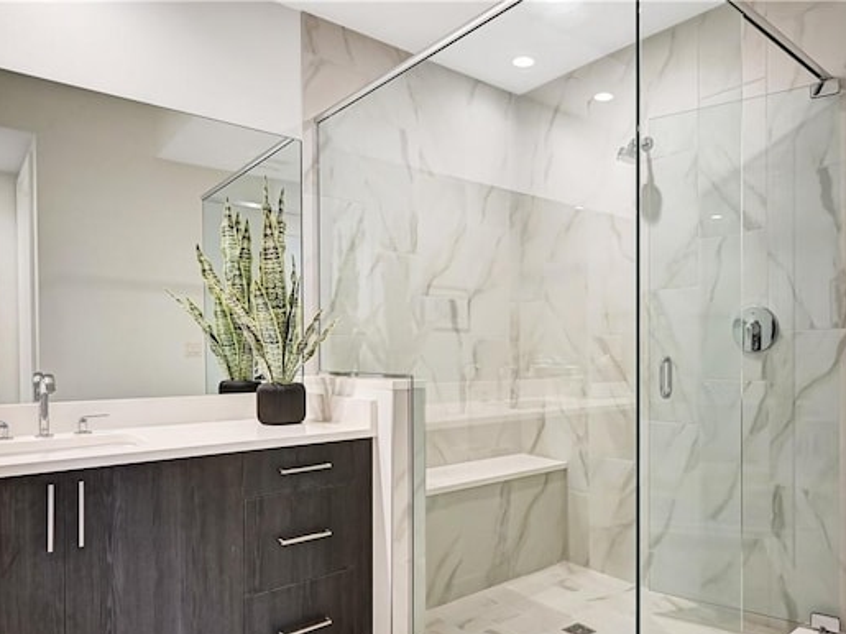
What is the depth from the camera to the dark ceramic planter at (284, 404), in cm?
224.6
